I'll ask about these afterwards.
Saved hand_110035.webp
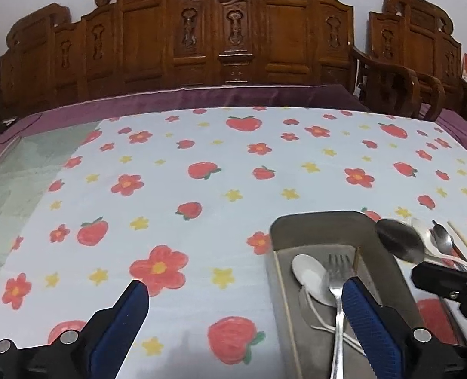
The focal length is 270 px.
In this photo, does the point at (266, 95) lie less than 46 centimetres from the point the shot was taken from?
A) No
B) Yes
A
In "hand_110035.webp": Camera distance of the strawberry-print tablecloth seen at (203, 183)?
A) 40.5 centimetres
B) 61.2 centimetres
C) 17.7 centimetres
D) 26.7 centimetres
A
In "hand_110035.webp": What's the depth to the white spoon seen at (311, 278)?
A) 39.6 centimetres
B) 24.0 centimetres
B
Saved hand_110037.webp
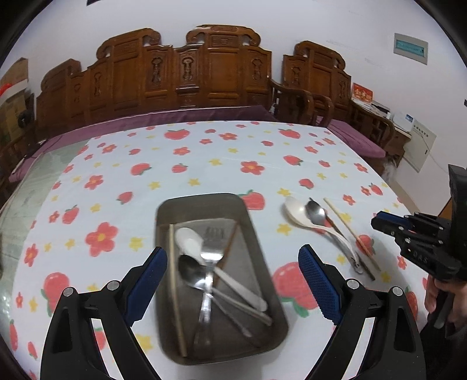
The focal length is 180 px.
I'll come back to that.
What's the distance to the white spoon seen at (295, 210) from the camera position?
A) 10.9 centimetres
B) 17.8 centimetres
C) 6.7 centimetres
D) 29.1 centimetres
D
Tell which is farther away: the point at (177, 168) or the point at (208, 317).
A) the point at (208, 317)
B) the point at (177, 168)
B
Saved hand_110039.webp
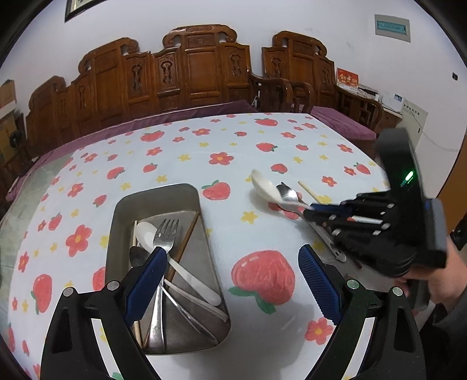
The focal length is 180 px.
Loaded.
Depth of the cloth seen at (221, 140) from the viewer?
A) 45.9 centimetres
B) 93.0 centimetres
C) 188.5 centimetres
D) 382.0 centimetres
A
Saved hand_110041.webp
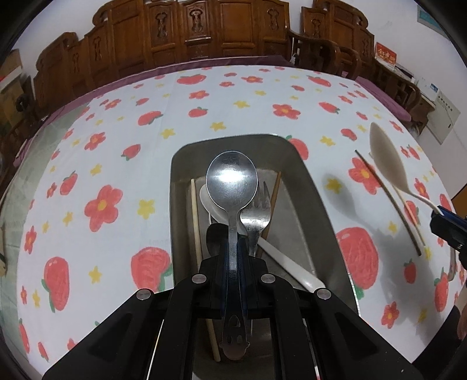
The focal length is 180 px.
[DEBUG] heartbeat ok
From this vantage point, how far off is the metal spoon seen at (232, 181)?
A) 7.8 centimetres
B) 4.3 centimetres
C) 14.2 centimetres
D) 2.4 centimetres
C
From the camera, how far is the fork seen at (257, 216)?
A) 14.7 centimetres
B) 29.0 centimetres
A
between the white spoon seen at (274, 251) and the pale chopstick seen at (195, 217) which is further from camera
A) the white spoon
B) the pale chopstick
B
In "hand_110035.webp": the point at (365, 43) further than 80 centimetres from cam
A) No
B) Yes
B
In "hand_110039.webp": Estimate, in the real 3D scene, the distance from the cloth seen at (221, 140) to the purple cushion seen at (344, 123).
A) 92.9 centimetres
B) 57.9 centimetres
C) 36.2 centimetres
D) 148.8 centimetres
A
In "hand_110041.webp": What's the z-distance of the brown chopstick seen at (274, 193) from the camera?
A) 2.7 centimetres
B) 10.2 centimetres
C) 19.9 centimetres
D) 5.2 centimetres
C
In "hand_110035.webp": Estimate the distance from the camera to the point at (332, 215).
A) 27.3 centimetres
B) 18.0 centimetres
A
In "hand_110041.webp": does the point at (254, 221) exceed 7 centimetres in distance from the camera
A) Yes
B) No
A
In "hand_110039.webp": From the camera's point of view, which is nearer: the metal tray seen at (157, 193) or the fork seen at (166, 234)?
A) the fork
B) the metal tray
A
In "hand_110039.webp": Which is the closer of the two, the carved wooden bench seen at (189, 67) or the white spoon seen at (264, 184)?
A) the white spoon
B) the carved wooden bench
A
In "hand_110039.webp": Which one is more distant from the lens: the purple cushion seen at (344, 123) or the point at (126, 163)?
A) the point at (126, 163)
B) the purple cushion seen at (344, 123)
B
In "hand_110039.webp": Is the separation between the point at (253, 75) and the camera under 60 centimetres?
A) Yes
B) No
B
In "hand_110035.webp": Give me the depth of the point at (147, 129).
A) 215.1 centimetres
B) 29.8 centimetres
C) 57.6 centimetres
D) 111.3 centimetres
C
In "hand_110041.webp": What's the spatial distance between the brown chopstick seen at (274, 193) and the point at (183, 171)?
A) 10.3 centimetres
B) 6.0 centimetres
A
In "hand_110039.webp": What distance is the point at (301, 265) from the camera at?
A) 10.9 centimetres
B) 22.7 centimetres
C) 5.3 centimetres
A
